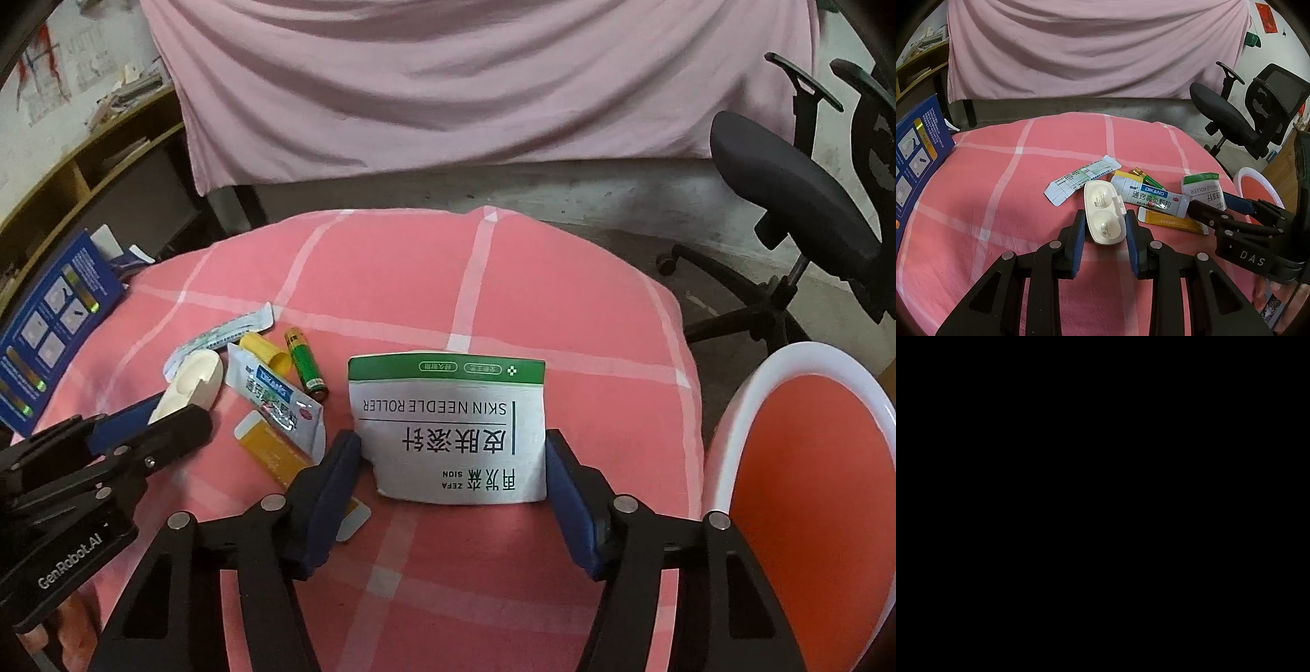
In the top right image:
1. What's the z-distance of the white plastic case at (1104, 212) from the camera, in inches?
Roughly 4.8 inches.
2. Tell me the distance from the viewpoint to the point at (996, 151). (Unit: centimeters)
Roughly 14.9 centimeters.
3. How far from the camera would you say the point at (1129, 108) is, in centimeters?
Roughly 100.7 centimeters.
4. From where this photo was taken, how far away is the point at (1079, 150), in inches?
Roughly 6.9 inches.
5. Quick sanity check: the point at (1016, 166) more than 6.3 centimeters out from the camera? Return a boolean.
True
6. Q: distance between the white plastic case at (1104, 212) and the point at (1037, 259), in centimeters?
Roughly 6.7 centimeters.
